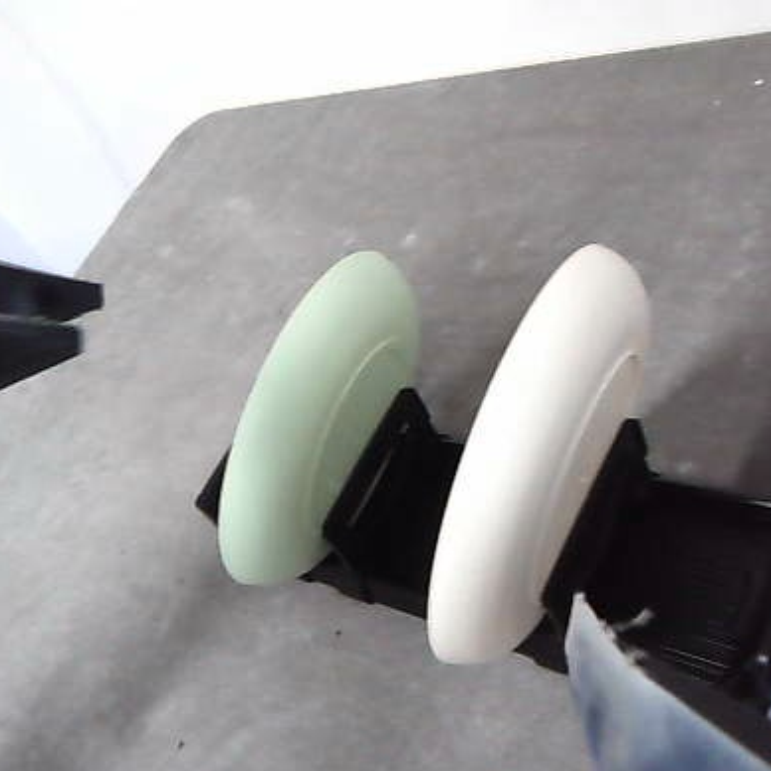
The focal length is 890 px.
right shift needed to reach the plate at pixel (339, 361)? yes
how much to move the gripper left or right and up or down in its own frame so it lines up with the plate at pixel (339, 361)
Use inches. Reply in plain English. To line the gripper up with the plate at pixel (339, 361) in its own frame, it should move 1.2 inches right and 1.4 inches down.
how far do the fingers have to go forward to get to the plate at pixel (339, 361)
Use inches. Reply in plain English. Counting only the direction the gripper points, the plate at pixel (339, 361) is ahead of the jaw tips by 12.3 inches.
